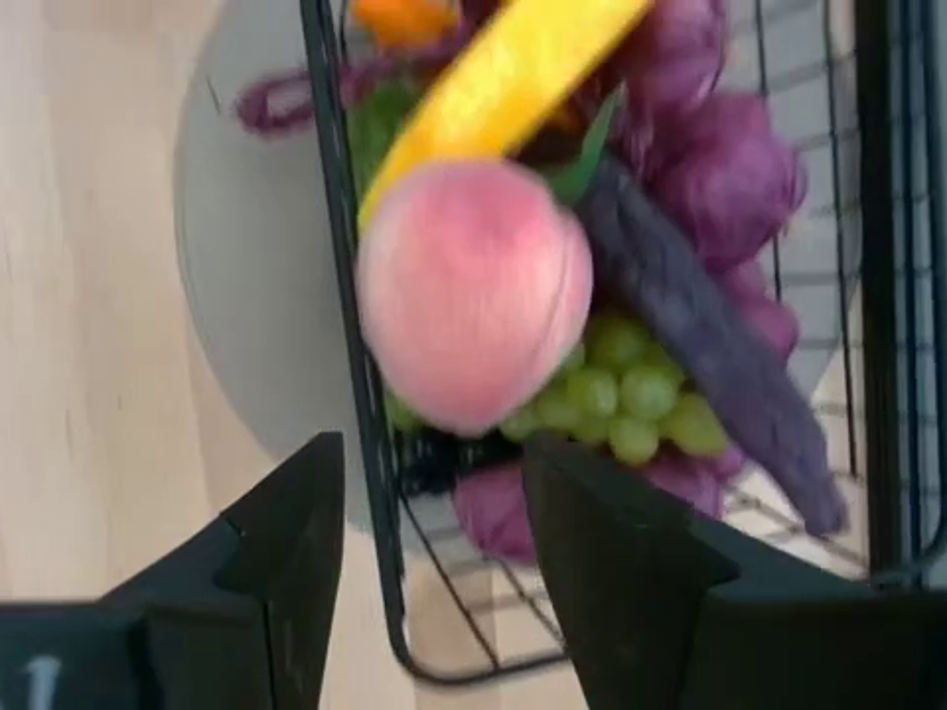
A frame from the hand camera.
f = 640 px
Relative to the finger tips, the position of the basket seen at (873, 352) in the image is higher.
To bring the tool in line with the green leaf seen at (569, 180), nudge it right.
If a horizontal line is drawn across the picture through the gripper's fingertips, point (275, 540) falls below it.
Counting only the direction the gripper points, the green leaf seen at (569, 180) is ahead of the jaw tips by 98 millimeters.
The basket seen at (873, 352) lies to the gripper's right.
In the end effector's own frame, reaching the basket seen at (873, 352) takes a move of 270 millimeters to the right, 69 millimeters down and 243 millimeters forward.
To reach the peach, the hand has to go right.
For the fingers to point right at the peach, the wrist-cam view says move up.
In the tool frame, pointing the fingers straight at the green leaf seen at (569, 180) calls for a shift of 45 millimeters to the right and 38 millimeters up.
